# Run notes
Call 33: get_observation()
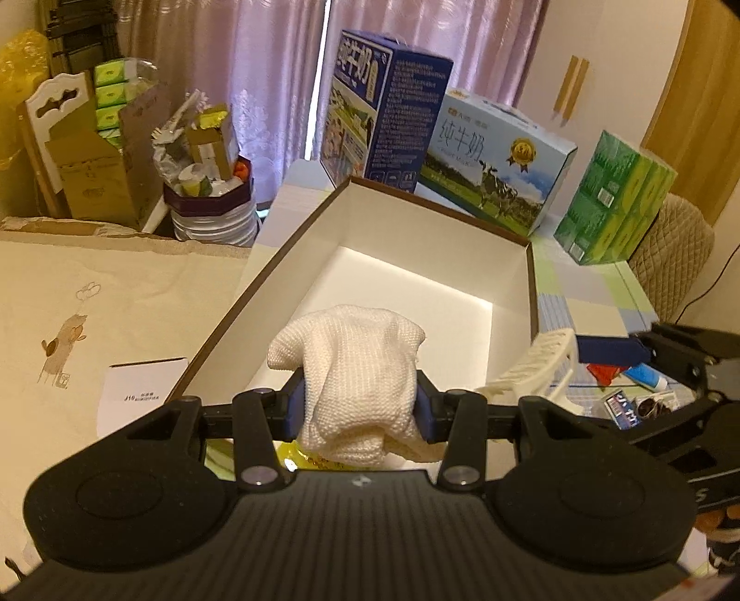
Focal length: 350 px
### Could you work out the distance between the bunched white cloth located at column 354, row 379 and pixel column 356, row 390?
about 0.5cm

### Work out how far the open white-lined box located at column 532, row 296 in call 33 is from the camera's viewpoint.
about 32.9cm

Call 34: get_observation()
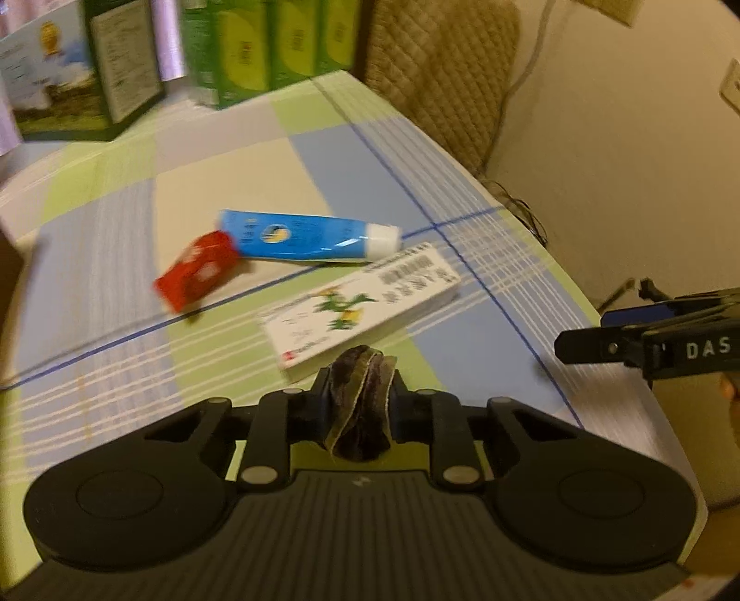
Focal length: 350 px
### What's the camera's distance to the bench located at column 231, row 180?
about 28.8cm

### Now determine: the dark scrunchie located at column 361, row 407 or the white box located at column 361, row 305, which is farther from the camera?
the white box

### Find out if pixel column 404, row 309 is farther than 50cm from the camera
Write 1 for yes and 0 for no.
0

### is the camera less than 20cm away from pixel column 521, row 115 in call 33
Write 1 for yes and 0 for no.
0

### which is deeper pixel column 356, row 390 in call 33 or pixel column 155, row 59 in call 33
pixel column 155, row 59 in call 33

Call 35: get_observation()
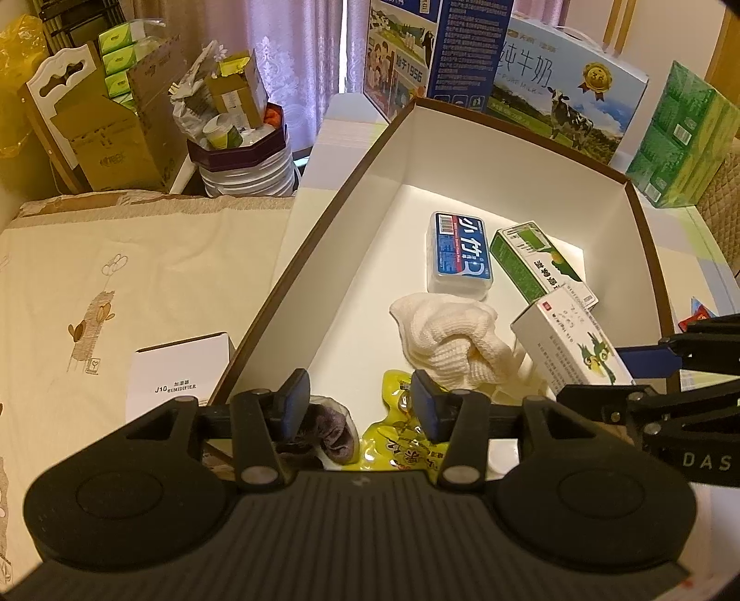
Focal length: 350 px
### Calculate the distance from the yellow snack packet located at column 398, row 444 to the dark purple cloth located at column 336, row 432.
about 5.2cm

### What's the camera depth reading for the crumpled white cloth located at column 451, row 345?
about 23.2cm

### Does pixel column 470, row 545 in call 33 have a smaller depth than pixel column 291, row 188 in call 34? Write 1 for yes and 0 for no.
1

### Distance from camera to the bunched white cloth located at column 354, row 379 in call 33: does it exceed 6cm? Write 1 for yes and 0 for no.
1

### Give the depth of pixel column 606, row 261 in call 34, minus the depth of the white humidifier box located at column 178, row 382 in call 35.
32.2cm

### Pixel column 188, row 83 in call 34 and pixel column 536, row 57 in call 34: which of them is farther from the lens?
pixel column 536, row 57 in call 34

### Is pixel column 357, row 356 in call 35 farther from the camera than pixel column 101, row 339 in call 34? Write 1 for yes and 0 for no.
1

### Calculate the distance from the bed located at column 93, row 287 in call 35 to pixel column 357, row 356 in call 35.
about 70.7cm

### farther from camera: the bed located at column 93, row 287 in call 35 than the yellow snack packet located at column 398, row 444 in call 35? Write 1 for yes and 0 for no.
1

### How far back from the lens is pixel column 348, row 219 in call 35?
about 23.6cm

